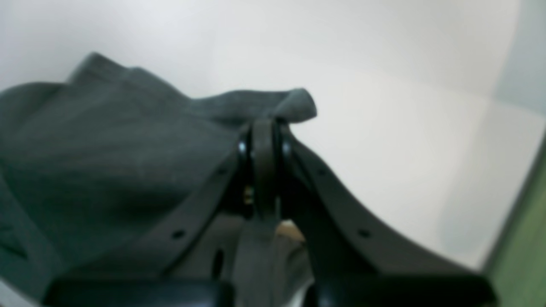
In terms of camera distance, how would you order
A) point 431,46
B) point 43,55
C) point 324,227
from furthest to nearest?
point 431,46
point 43,55
point 324,227

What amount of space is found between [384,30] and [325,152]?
12.3 centimetres

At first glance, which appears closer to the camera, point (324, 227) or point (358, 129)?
point (324, 227)

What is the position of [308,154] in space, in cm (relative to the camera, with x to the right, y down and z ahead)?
(1.4, 0.0, 9.4)

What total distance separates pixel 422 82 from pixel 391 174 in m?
0.092

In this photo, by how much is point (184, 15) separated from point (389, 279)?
208 millimetres

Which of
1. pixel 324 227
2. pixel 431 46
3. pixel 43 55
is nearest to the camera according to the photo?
pixel 324 227

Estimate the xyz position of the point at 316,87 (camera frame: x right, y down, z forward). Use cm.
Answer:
(3.7, -5.8, 20.2)

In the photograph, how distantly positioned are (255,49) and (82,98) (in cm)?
12.7

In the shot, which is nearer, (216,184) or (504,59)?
(216,184)

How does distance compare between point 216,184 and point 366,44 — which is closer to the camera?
point 216,184

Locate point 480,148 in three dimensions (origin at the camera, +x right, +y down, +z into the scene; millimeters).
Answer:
(215, -6, 240)

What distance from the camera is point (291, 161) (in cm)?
9.4

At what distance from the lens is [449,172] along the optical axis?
0.770 ft

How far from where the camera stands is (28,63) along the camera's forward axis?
6.23 inches

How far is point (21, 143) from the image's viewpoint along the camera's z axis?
0.146 meters

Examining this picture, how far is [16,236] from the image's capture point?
151 mm

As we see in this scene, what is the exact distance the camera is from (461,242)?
246 mm

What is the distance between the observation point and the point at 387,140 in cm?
22.0

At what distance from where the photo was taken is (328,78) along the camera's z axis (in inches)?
8.03

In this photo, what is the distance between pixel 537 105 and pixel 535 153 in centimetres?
5.3

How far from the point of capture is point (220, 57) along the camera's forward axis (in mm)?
186

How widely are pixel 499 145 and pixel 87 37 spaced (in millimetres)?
388
